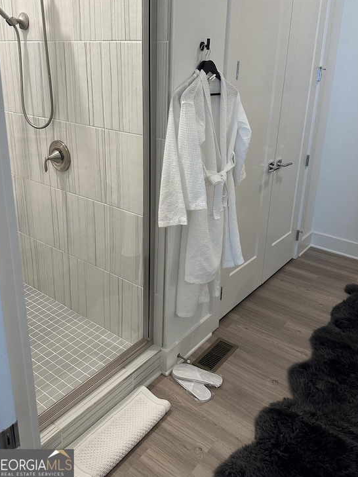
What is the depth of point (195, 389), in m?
1.890
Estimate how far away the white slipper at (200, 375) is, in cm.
196.3
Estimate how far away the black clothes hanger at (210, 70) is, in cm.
169.4
